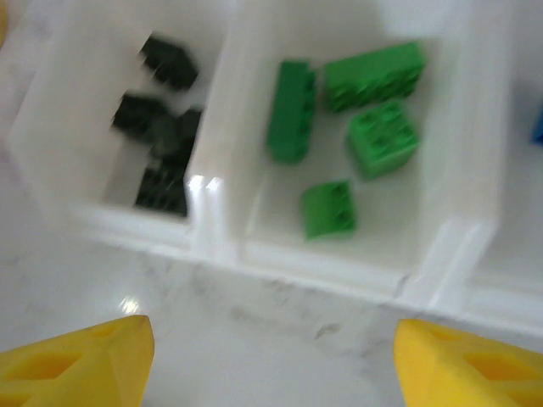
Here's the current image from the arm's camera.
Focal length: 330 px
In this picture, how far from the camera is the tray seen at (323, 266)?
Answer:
Roughly 0.181 m.
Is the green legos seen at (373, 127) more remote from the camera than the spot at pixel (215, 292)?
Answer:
No.
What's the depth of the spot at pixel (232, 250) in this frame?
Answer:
Roughly 0.189 m.
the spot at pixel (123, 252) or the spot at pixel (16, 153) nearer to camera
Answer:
The spot at pixel (16, 153).
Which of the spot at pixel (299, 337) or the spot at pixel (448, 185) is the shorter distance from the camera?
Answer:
The spot at pixel (448, 185).
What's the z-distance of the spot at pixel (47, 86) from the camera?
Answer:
Roughly 0.196 m.
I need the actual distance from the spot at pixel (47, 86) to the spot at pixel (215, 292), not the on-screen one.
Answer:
Roughly 0.163 m.
